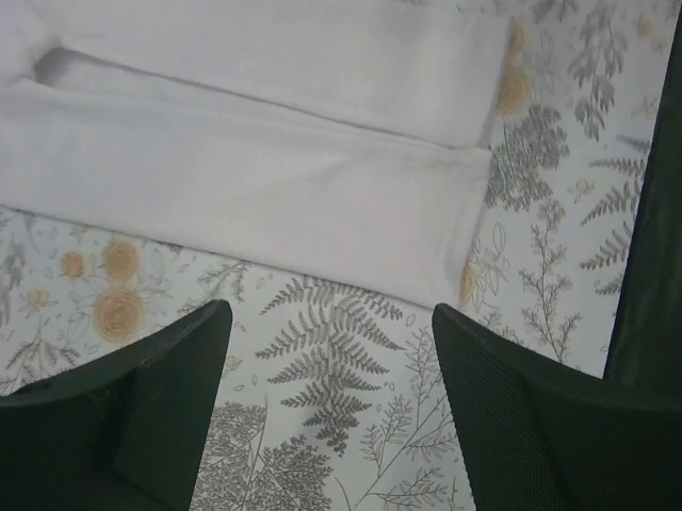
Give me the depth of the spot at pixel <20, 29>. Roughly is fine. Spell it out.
three hundred thirty-nine millimetres
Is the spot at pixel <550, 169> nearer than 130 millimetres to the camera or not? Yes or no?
no
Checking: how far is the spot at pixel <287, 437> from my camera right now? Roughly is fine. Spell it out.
two hundred eighty-three millimetres
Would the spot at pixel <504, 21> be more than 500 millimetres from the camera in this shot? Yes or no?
no
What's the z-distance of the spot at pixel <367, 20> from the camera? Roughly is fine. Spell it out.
three hundred eighteen millimetres
